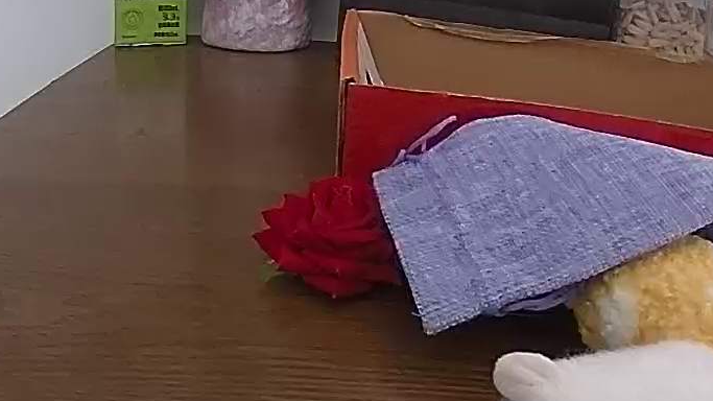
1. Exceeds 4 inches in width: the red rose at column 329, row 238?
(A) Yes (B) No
B
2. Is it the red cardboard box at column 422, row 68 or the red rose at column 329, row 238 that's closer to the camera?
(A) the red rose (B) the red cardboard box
A
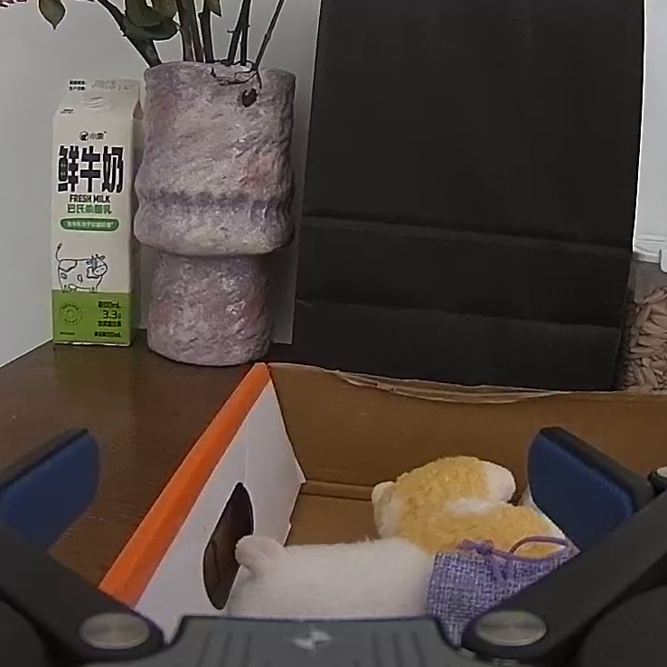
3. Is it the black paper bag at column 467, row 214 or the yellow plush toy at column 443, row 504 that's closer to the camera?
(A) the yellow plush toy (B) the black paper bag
A
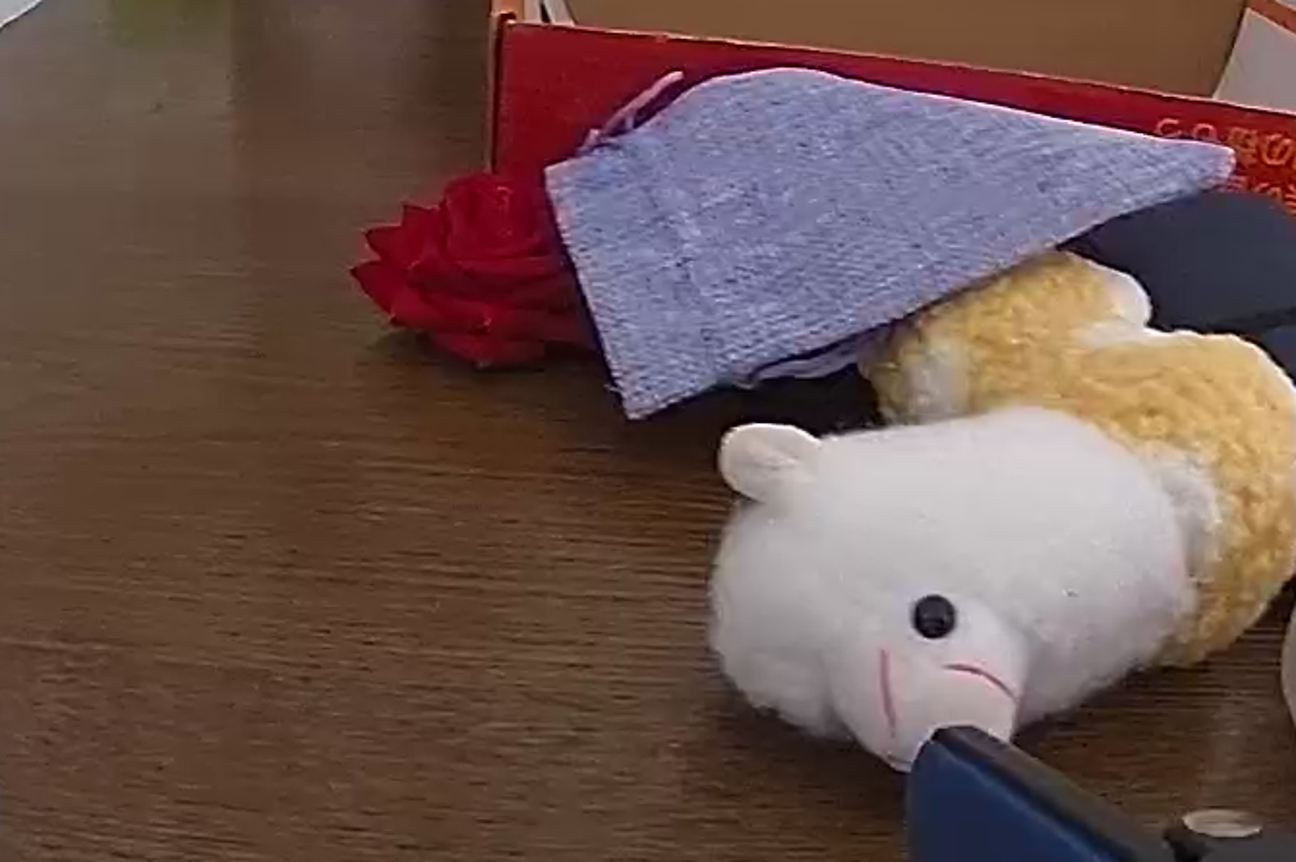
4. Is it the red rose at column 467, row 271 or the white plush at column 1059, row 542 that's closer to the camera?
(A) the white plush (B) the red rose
A
